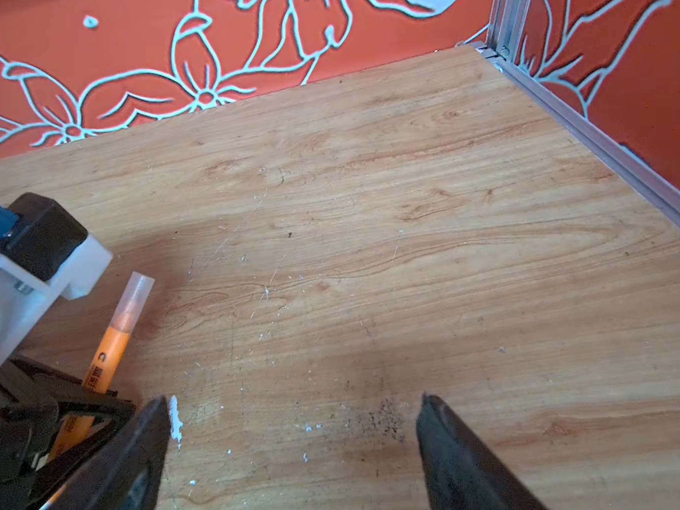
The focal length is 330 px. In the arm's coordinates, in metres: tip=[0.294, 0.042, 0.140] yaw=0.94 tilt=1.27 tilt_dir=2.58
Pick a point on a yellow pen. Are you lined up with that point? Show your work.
Yellow pen: at (141, 287)
Where the gripper would land if lowered vertically: (343, 496)
Offset right in the image: about -0.116 m
Offset up in the image: about 0.101 m
Image right, in the arm's axes = (cos(yaw), sin(yaw)) = (cos(0.94), sin(0.94)) = (0.590, 0.808)
Image up, in the arm's axes = (-sin(yaw), cos(yaw)) = (-0.808, 0.590)
Move = offset right * image right + offset up * image up = -0.116 * (0.590, 0.808) + 0.101 * (-0.808, 0.590) = (-0.150, -0.034) m
Goal = tip + move = (0.294, 0.042) + (-0.150, -0.034) = (0.144, 0.008) m
Distance to move = sqrt((-0.150)^2 + (-0.034)^2) = 0.154 m
Lined up (within 0.02 m)? 0.154 >= 0.02, so no
